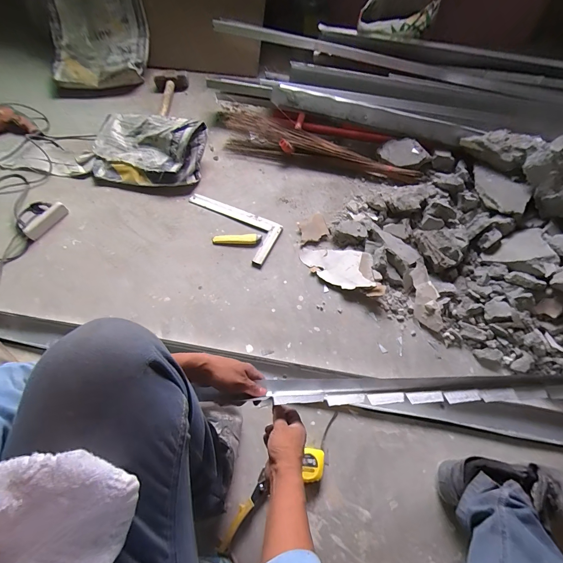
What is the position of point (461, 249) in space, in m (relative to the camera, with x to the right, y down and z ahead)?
(0.531, -0.095, 0.882)

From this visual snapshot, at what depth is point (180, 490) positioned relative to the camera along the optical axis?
1.078 feet

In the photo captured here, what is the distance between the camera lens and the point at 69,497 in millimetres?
221

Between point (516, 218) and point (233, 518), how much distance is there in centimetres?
111.1

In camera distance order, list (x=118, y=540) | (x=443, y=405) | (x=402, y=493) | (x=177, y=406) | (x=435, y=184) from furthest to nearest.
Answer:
(x=435, y=184)
(x=443, y=405)
(x=402, y=493)
(x=177, y=406)
(x=118, y=540)

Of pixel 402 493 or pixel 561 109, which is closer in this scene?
pixel 402 493

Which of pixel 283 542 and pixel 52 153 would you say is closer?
pixel 283 542

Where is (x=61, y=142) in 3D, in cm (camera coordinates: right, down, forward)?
(-92.4, -58.6, 125.8)

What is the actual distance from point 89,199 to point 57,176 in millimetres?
183

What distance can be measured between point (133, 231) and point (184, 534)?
91.0 centimetres

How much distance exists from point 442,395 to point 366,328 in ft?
0.909

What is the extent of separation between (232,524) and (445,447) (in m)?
0.511

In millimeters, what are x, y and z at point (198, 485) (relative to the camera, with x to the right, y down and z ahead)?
(-137, 335, 494)

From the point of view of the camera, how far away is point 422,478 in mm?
678

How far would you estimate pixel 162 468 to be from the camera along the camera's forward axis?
305mm

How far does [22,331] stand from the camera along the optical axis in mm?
866

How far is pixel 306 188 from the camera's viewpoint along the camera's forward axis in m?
1.077

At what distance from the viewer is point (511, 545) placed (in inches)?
17.53

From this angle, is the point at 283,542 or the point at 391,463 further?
the point at 391,463

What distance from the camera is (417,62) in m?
1.195

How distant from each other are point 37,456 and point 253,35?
1.505 m

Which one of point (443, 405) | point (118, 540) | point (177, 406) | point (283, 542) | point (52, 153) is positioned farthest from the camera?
point (52, 153)

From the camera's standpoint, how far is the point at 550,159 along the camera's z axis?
870 millimetres
